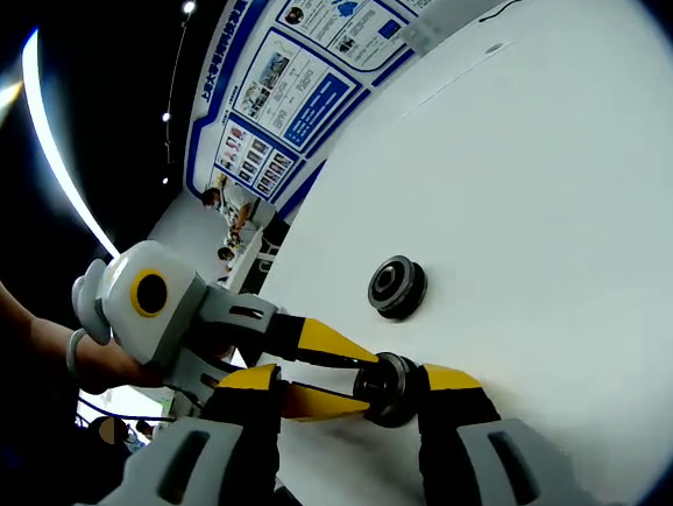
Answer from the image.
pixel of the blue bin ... Blue bin not visible.
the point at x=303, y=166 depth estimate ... 2891 mm.
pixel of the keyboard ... No keyboard in this image.
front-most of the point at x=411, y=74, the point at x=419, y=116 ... The point at x=419, y=116.
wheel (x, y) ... x=389, y=386
